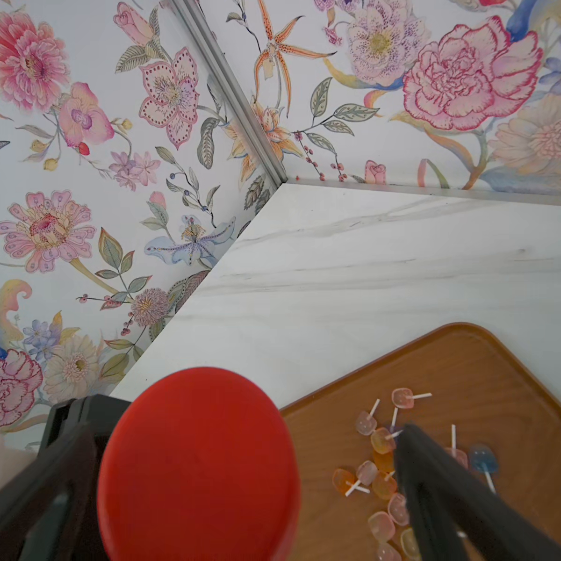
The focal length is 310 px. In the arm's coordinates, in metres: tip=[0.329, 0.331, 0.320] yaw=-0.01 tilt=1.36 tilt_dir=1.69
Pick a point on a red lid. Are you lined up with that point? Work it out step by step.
Red lid: at (197, 493)
Going straight down, the gripper lands at: (262, 460)
Offset right in the picture ≈ -0.019 m
Offset up in the picture ≈ -0.009 m
Picture right, in the arm's axes = (cos(yaw), sin(yaw)) = (cos(-0.01), sin(-0.01)) = (1.000, -0.010)
Picture up, in the arm's axes = (-sin(yaw), cos(yaw)) = (0.010, 1.000)
Move = offset right * picture right + offset up * picture up = -0.019 * (1.000, -0.010) + (-0.009) * (0.010, 1.000) = (-0.019, -0.009) m
Goal = tip + move = (0.329, 0.331) + (-0.019, -0.009) = (0.310, 0.322) m
Length of the move = sqrt((-0.019)^2 + (-0.009)^2) = 0.021 m
Lined up (within 0.02 m)? 0.021 >= 0.02, so no
